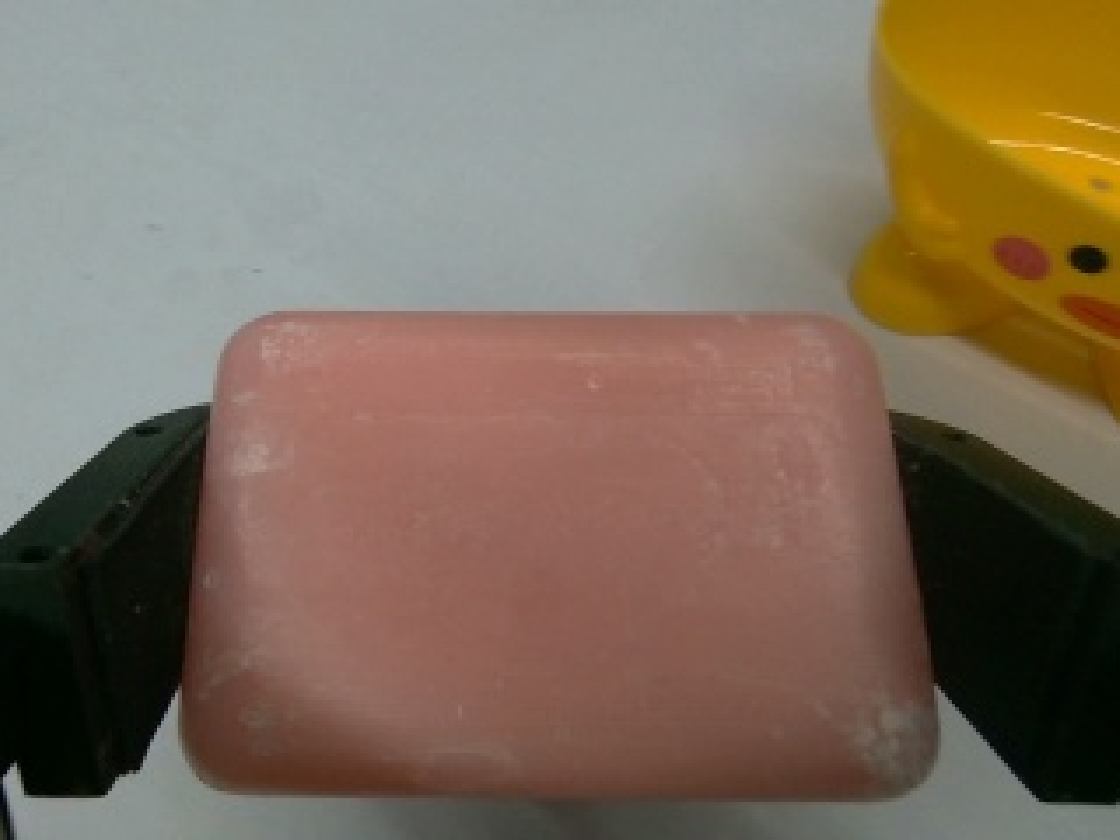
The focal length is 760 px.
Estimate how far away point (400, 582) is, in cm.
7.7
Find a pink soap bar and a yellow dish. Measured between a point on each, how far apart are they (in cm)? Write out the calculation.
Pink soap bar: at (554, 589), depth ≈ 7.6 cm
Yellow dish: at (1044, 99), depth ≈ 16.2 cm
Offset across the image ≈ 14.4 cm
Depth offset = 16.2 - 7.6 = 8.6 cm
Straight-line distance = √(offset across the image² + depth offset²) = √(14.4² + 8.6²) = 16.8 cm
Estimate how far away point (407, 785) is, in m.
0.073
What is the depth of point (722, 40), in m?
0.231
